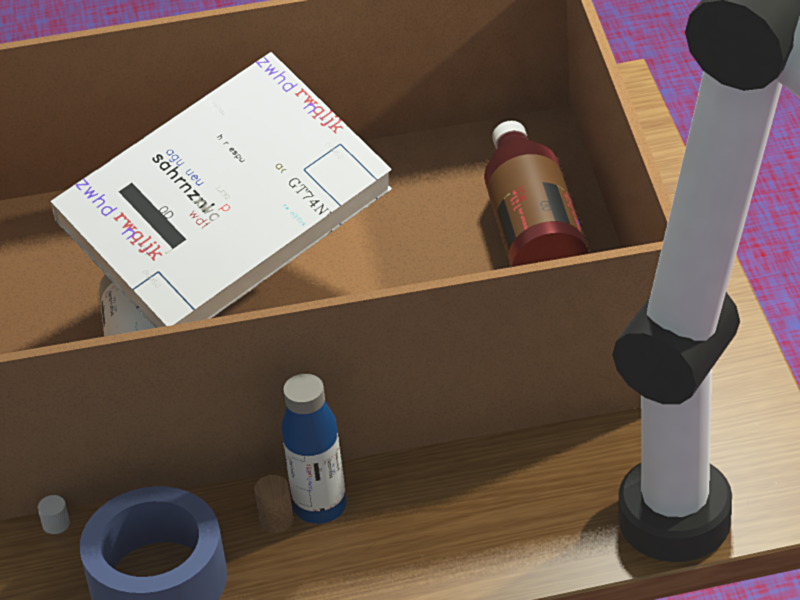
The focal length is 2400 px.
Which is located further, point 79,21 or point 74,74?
point 79,21

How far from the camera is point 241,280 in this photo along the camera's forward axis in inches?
77.26

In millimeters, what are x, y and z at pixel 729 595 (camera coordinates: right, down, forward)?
(374, 335, 2721)

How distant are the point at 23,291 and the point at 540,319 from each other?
0.501 meters

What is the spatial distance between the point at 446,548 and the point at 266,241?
0.995 ft

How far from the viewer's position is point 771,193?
3.215 meters

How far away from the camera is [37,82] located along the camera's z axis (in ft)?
6.937

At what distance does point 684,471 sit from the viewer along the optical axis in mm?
1782

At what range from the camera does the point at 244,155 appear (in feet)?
6.608

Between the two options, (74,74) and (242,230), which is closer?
(242,230)

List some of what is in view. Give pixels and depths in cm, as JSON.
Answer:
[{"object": "cylinder", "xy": [274, 503], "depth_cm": 185.8}]

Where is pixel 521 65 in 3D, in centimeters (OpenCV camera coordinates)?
(11.1, -21.4, 219.3)

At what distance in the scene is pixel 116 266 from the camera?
1.959 m

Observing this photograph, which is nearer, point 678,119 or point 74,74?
point 74,74

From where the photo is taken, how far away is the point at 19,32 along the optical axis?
3604mm

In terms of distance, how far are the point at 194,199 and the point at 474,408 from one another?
296 millimetres

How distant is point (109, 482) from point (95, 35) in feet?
1.380

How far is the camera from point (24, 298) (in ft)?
6.879
